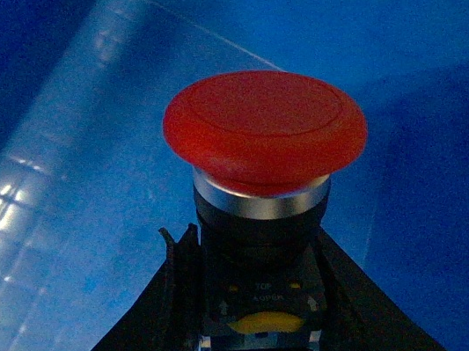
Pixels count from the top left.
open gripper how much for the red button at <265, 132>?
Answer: 1.6 in.
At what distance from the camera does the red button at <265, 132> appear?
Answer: 2.5 in.
